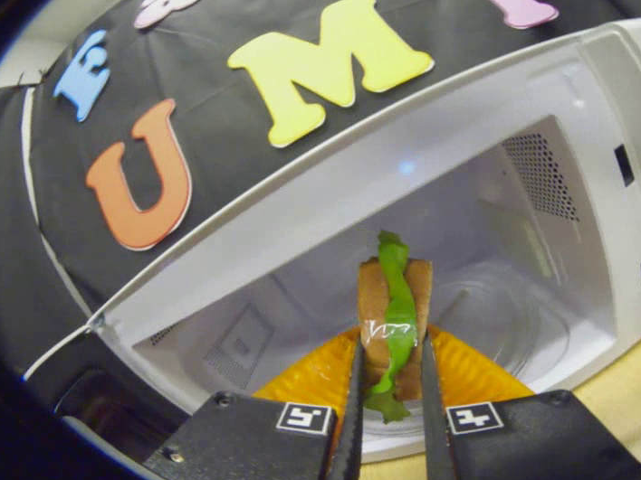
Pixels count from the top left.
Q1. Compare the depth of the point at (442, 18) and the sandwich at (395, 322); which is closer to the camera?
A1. the sandwich at (395, 322)

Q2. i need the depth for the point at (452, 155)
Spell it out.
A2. nine centimetres

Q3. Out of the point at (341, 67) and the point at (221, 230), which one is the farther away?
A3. the point at (341, 67)

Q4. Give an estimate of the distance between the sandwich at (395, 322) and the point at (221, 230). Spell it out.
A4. nine centimetres

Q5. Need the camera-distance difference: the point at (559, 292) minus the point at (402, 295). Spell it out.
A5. five centimetres

